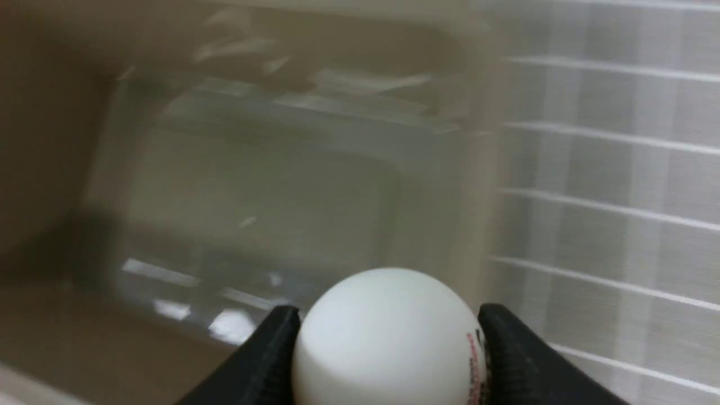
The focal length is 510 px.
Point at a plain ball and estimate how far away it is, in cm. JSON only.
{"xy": [391, 342], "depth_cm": 8.9}
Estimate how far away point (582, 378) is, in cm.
8.3
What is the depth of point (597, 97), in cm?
28.8
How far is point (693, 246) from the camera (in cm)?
26.5
